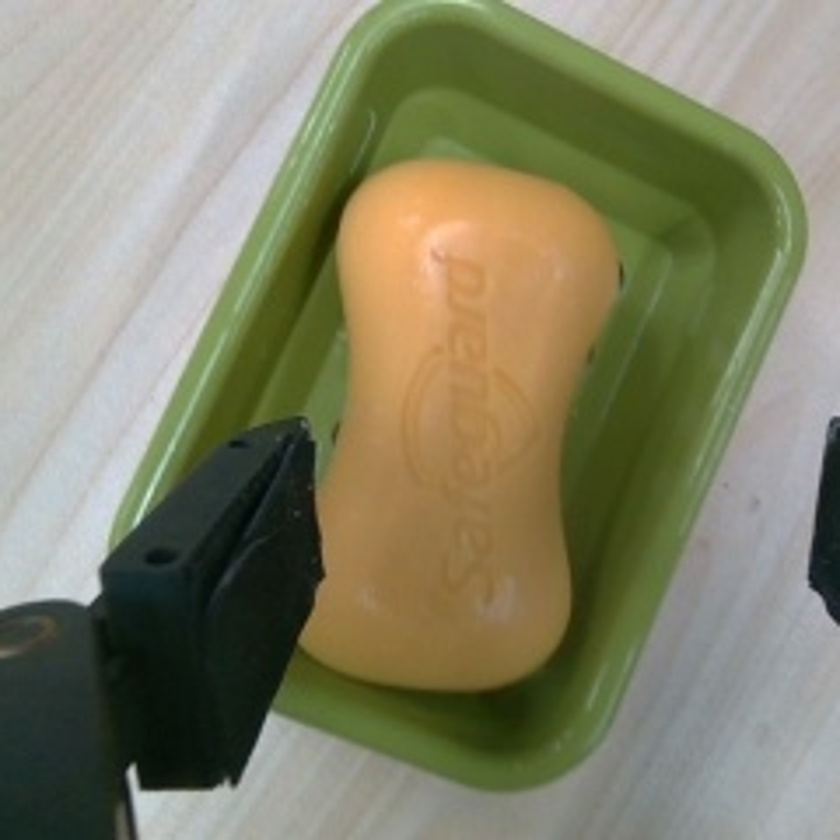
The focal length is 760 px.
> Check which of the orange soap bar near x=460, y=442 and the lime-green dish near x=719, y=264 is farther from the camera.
The lime-green dish
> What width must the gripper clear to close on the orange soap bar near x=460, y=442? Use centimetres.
~3.8 centimetres
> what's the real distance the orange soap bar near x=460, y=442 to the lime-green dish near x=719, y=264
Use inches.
~2.8 inches
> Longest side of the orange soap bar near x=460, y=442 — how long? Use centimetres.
~9.1 centimetres
